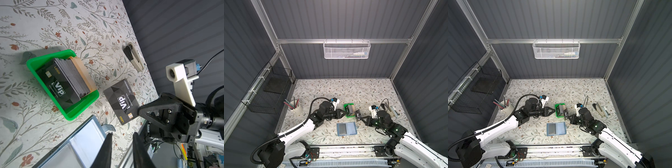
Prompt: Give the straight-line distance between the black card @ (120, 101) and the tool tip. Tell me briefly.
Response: It's 10.4 cm.

